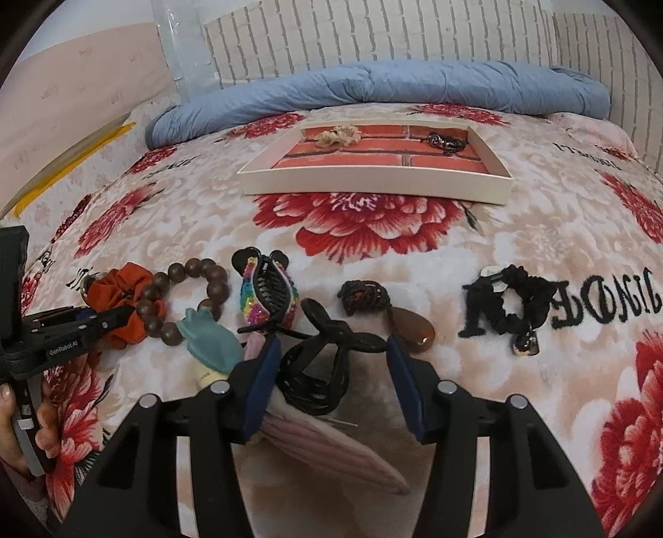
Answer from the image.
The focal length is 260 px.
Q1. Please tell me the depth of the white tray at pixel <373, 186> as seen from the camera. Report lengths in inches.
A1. 10.4

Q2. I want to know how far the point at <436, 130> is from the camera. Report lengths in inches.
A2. 15.2

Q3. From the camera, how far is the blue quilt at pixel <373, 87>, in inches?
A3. 25.5

